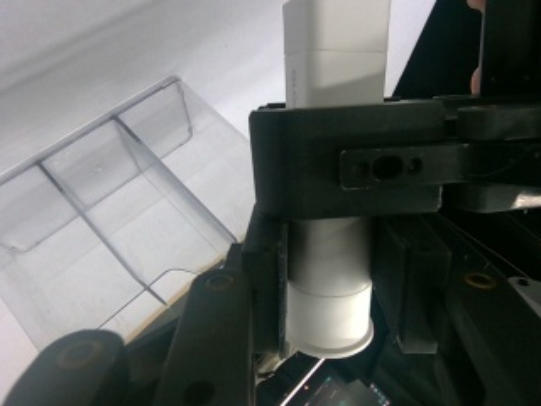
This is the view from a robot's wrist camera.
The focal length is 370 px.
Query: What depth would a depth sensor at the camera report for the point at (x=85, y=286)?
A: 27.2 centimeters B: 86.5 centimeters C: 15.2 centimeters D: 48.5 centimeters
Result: C: 15.2 centimeters
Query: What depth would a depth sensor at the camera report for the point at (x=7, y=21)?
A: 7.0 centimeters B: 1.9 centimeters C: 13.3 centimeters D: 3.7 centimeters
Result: C: 13.3 centimeters
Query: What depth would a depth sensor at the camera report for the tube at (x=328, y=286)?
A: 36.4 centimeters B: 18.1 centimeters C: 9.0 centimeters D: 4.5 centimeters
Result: C: 9.0 centimeters
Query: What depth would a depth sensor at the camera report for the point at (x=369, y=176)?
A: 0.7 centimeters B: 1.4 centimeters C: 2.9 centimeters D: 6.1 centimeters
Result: D: 6.1 centimeters
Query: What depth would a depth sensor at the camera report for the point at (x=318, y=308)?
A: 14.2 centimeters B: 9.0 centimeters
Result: B: 9.0 centimeters
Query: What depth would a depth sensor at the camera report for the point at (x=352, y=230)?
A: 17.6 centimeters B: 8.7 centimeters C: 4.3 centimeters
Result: B: 8.7 centimeters
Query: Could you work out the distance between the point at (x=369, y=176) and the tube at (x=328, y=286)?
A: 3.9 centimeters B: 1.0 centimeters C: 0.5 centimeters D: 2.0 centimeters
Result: A: 3.9 centimeters
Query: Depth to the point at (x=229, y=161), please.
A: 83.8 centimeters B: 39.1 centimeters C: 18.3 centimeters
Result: C: 18.3 centimeters
